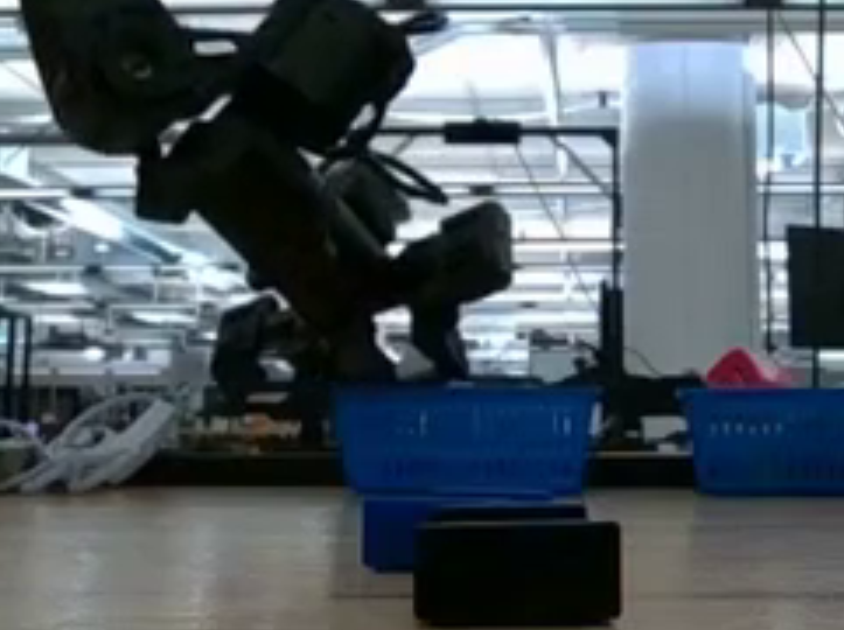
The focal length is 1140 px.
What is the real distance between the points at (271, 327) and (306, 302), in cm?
5.9
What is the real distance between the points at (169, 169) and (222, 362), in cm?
14.3
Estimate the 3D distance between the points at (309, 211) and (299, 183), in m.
0.014
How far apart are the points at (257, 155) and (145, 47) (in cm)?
6.6
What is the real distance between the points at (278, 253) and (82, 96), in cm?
11.3
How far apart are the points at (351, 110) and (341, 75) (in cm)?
1.9
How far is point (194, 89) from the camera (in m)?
0.514
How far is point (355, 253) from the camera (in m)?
0.580
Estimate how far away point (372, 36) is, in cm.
57.0
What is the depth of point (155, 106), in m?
0.512
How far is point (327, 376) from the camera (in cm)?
62.6
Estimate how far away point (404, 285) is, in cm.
60.8
